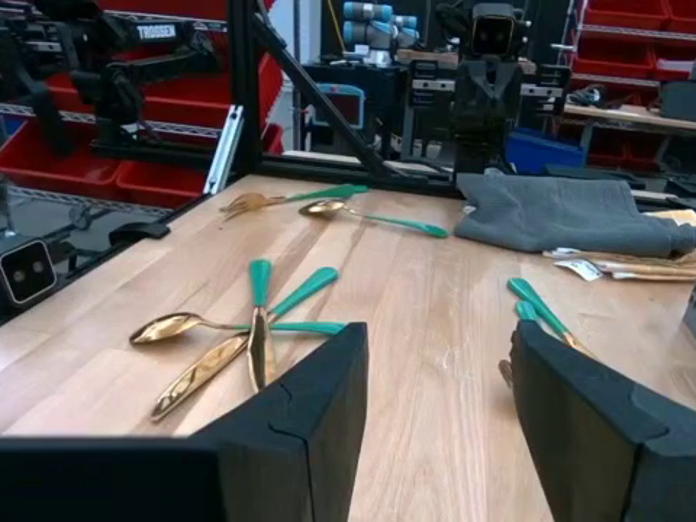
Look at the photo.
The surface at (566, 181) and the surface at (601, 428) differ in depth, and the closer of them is the surface at (601, 428).
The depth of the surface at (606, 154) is 3.153 m.
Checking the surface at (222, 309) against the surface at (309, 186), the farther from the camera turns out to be the surface at (309, 186).
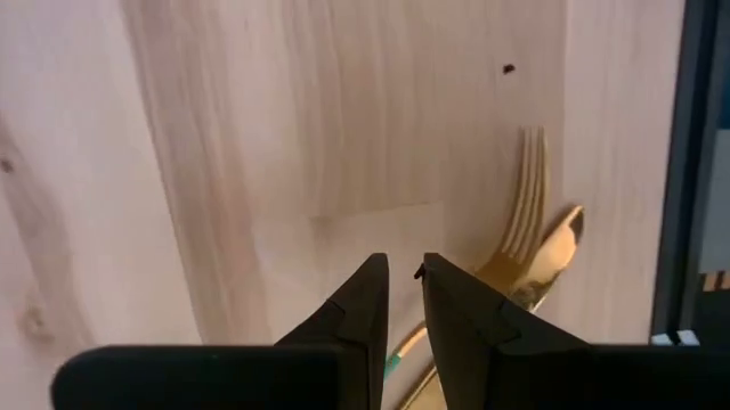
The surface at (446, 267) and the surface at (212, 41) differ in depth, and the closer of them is the surface at (446, 267).
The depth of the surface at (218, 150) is 0.124 m.
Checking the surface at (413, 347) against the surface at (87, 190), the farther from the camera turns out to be the surface at (413, 347).
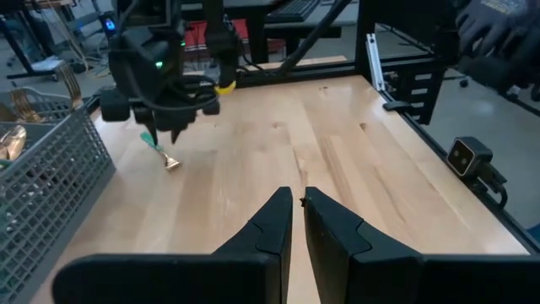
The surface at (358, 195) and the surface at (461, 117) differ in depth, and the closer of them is the surface at (358, 195).
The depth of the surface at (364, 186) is 0.416 m.
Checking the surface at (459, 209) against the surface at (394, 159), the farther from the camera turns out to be the surface at (394, 159).
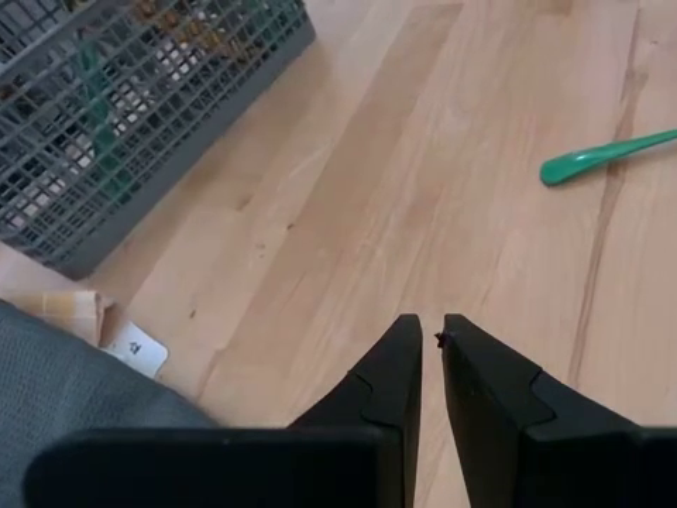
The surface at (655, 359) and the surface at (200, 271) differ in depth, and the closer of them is the surface at (655, 359).
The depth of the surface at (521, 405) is 0.061 m.
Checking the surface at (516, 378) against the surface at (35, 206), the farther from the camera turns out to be the surface at (35, 206).
